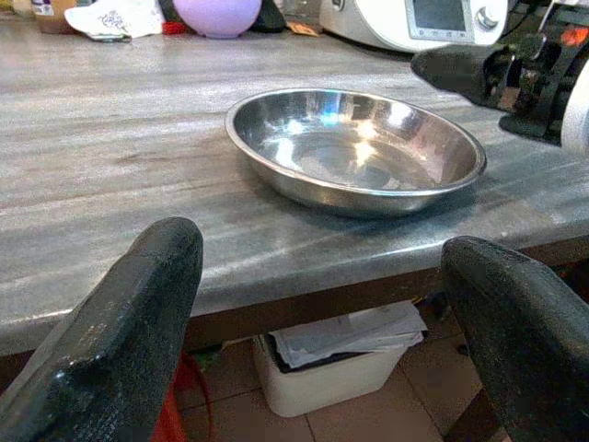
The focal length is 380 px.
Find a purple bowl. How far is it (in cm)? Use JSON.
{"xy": [217, 18], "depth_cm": 54.6}
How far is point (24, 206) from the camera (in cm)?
18.8
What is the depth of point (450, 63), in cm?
23.4
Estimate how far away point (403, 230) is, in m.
0.199
